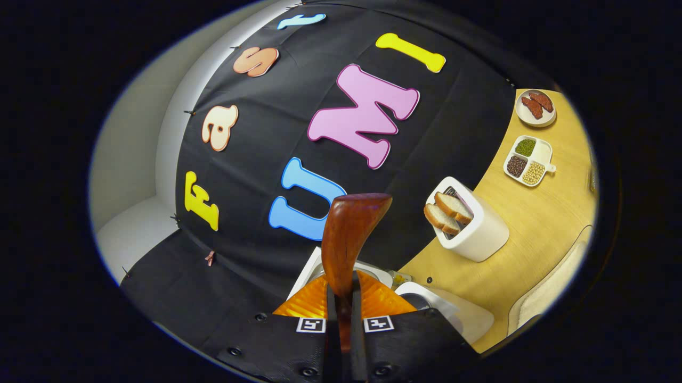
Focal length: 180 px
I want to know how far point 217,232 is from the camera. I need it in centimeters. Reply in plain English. The camera is separated from point 217,232 by 69 centimeters.
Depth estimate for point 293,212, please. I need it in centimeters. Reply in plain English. Seen from the camera, point 293,212 lies at a depth of 67 centimeters.
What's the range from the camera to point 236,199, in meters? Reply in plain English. In this image, the depth of point 236,199 is roughly 0.68 meters.
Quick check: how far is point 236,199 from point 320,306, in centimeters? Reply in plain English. The 3D distance between point 236,199 and point 320,306 comes to 76 centimeters.
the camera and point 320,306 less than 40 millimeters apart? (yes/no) no
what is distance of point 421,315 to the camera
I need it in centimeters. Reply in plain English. The camera sees point 421,315 at a depth of 6 centimeters.
